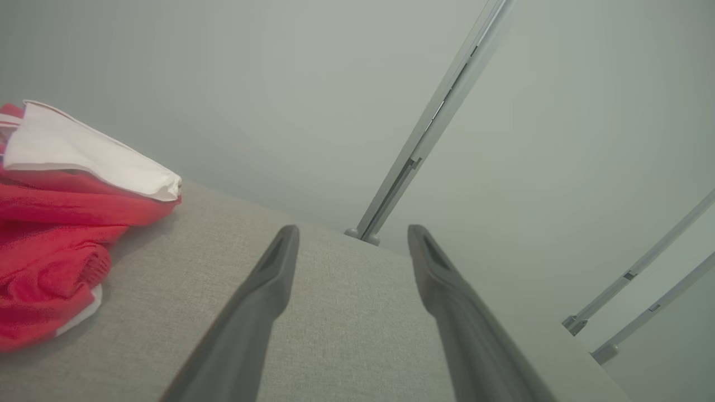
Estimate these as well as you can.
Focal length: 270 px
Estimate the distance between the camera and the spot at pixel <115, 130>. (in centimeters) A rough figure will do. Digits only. 53
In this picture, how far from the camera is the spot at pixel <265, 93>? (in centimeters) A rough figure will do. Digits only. 54
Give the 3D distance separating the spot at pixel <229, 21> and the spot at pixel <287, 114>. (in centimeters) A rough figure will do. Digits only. 19
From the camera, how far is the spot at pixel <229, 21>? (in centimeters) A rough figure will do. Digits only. 46
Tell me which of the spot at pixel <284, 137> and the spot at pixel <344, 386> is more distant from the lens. spot at pixel <284, 137>
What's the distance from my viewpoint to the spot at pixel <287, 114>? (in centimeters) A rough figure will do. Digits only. 57
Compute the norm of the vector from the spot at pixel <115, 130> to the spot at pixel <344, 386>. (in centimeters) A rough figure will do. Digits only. 62
